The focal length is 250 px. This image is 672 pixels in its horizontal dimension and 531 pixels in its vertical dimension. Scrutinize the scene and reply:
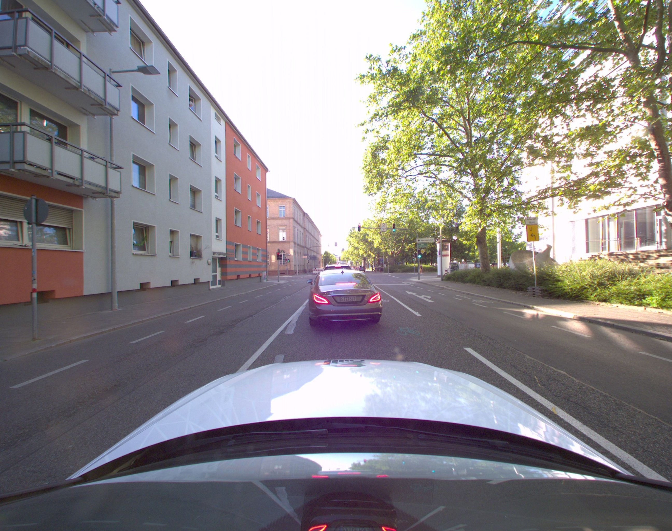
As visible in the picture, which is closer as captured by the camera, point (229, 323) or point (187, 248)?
point (229, 323)

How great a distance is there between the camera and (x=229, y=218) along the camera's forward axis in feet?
61.9

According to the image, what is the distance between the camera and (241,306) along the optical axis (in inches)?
399

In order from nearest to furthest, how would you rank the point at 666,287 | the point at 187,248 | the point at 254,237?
the point at 666,287, the point at 187,248, the point at 254,237

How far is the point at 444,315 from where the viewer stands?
7.69 m

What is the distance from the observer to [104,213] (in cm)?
898

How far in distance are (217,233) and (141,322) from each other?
1093 centimetres

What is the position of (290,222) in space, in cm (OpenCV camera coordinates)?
(-887, -724, 4463)

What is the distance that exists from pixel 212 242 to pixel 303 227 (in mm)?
39513

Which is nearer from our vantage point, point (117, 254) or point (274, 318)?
point (274, 318)

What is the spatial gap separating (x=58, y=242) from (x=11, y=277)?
1980 millimetres

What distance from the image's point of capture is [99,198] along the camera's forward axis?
846cm

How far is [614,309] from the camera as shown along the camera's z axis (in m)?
7.48

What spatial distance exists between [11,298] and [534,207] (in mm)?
23981

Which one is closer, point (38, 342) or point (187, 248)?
point (38, 342)

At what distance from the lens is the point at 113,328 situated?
6.81 meters

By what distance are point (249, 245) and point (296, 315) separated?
1670cm

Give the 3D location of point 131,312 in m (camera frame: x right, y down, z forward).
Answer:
(-7.39, 1.69, 8.87)

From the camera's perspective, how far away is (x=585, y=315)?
7233 millimetres

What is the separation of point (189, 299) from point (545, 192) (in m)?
19.3

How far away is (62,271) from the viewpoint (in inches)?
299

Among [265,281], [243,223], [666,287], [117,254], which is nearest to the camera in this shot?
[666,287]

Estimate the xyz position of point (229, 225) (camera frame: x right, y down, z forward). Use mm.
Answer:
(-8312, -2811, 18817)
